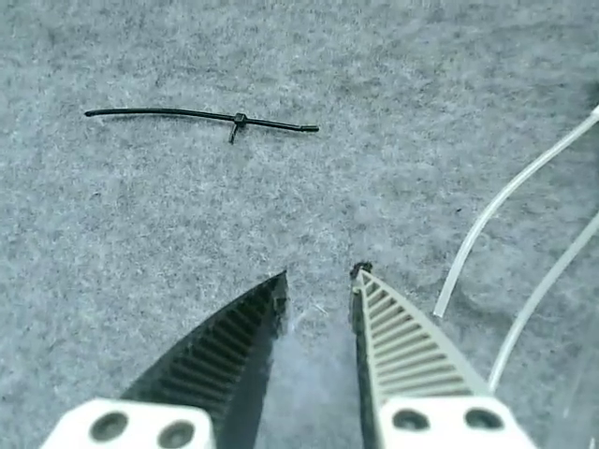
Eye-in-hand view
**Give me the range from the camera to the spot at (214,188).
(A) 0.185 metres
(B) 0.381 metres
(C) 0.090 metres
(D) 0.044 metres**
(A)

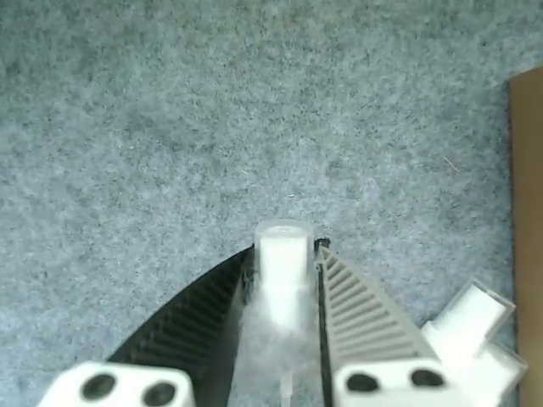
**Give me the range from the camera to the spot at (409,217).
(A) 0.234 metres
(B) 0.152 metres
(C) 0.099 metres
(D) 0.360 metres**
(B)

